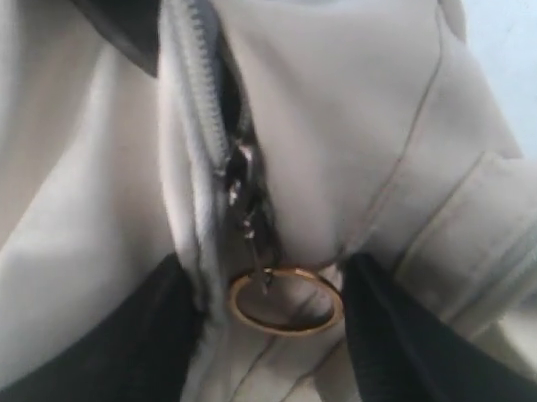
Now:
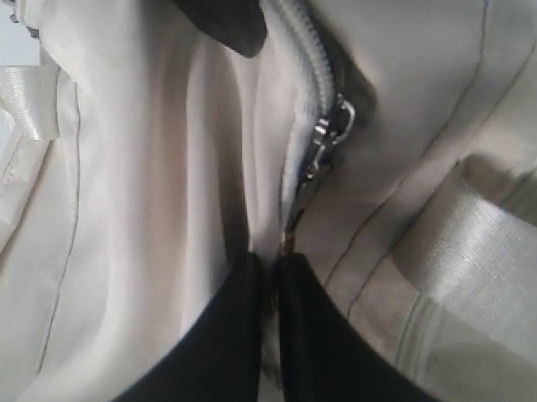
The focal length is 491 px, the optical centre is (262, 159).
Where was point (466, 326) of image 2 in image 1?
out of view
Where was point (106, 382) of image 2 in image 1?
out of view
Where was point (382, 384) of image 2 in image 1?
on the gripper
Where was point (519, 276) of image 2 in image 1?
out of view
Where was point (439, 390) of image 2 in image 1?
out of view
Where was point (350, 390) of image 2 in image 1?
on the gripper
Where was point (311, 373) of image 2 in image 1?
on the gripper
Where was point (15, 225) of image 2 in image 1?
out of view
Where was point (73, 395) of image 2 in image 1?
out of view
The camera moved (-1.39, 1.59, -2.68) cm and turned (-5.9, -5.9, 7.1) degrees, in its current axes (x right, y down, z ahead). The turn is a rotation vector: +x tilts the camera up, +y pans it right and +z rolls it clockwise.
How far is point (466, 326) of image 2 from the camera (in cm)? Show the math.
In image 1: out of view, so can't triangulate
Depth by eye ≈ 14.8 cm
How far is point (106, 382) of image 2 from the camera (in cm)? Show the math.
In image 1: out of view, so can't triangulate
Depth by eye ≈ 18.4 cm
